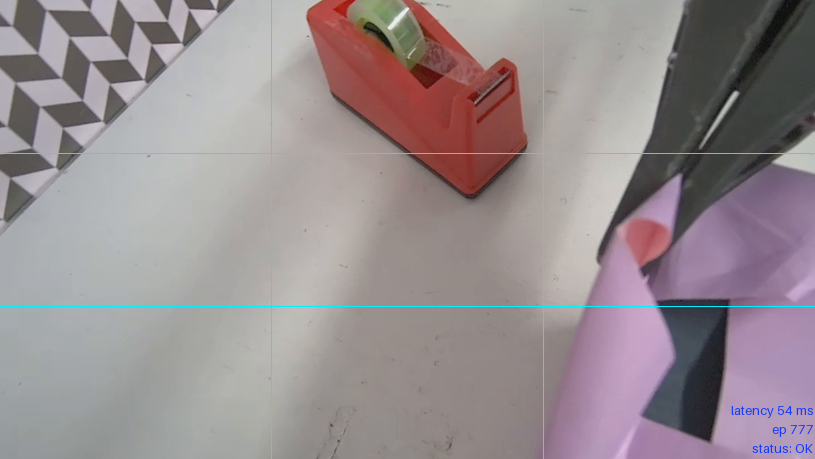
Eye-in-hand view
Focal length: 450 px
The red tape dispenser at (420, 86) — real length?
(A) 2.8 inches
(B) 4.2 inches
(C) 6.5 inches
C
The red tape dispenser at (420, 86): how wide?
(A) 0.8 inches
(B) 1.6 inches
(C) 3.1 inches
C
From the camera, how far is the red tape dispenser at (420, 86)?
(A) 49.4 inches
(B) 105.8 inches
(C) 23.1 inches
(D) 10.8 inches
D
